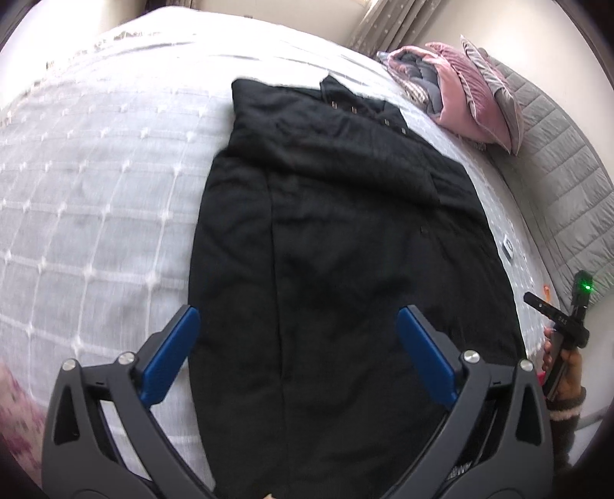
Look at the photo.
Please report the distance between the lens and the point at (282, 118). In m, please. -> 0.335
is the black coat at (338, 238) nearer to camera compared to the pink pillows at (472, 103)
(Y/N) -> Y.
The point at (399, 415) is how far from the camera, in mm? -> 173
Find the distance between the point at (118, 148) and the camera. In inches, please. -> 8.8
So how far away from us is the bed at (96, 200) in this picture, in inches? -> 7.2
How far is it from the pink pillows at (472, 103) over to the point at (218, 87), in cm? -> 98.8
